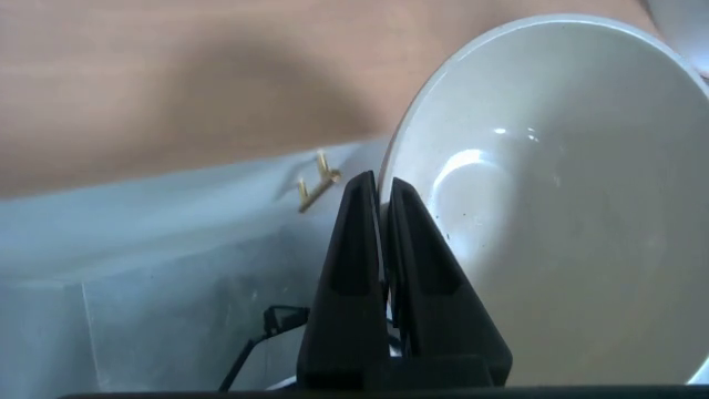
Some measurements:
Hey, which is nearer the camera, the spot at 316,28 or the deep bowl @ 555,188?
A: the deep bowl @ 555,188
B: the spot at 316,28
A: the deep bowl @ 555,188

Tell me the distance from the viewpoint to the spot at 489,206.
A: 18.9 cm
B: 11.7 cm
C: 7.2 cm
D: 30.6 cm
A: 18.9 cm

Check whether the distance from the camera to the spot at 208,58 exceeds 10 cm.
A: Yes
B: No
A: Yes

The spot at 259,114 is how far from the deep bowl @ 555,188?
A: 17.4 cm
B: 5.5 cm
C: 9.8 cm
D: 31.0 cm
A: 17.4 cm

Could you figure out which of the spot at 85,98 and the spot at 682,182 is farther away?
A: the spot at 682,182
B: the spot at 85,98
B: the spot at 85,98

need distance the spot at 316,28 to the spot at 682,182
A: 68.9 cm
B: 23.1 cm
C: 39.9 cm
B: 23.1 cm

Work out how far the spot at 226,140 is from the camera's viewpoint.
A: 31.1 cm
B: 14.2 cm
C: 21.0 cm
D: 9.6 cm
C: 21.0 cm

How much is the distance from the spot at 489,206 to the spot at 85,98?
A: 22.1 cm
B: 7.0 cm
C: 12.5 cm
A: 22.1 cm

